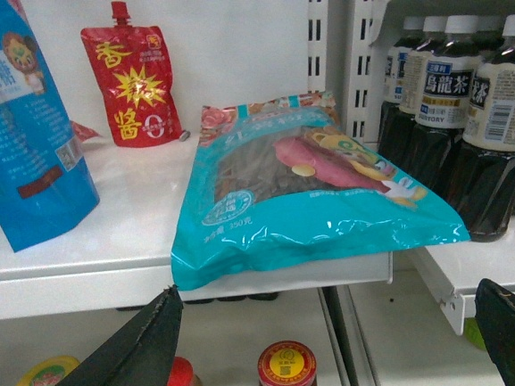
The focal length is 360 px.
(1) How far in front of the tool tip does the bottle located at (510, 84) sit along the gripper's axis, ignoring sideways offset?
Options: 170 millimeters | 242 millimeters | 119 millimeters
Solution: 242 millimeters
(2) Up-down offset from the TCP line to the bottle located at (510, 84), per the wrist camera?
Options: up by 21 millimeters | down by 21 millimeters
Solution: up by 21 millimeters
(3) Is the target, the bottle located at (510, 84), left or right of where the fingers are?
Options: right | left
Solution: right
